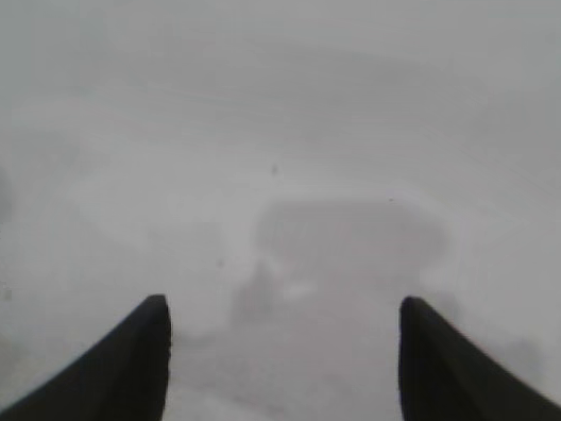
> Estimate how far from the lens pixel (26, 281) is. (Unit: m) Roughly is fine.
~0.26 m.
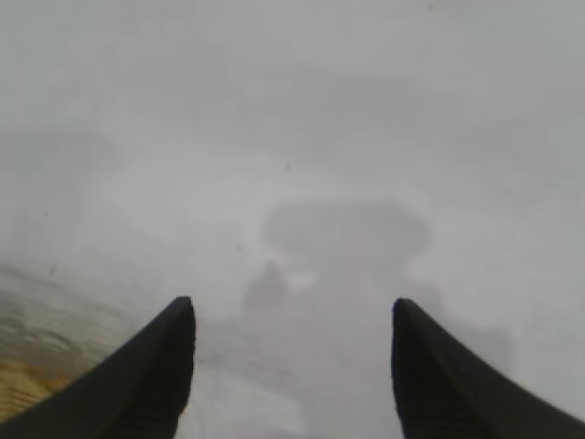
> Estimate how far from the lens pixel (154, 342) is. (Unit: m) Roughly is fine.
~0.09 m.
